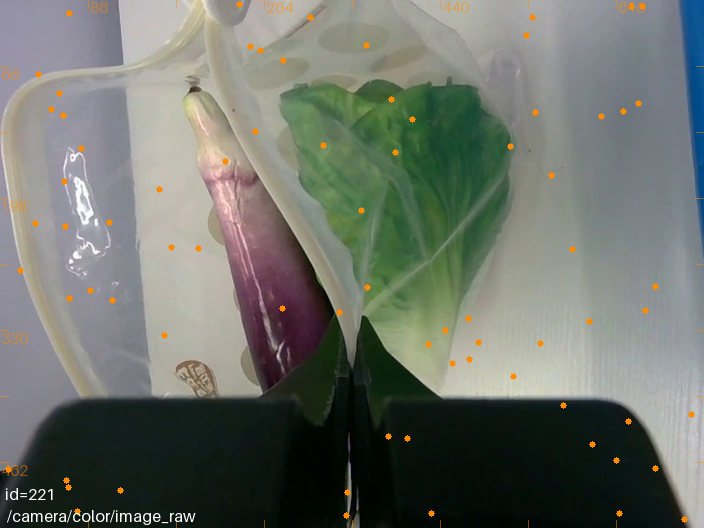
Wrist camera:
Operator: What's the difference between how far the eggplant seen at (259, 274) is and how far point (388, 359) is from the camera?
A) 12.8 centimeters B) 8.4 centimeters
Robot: B) 8.4 centimeters
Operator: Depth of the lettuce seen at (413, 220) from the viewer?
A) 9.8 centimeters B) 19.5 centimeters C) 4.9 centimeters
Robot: B) 19.5 centimeters
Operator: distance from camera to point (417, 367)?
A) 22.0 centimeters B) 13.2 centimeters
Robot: A) 22.0 centimeters
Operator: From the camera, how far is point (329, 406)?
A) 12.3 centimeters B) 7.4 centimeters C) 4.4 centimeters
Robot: B) 7.4 centimeters
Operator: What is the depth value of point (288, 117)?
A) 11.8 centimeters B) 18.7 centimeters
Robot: B) 18.7 centimeters
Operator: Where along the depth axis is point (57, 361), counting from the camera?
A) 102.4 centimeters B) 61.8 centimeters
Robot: B) 61.8 centimeters
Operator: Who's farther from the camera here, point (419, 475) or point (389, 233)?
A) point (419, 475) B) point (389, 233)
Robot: B) point (389, 233)
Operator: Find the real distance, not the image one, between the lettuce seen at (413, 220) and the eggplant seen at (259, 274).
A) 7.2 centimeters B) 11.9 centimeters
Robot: A) 7.2 centimeters
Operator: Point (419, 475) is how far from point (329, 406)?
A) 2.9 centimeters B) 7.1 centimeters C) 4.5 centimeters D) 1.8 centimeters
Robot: C) 4.5 centimeters
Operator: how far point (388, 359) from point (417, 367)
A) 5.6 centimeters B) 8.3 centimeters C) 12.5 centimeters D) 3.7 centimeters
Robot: C) 12.5 centimeters
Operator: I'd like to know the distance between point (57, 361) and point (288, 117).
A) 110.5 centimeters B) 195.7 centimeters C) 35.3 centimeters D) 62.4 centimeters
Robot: D) 62.4 centimeters
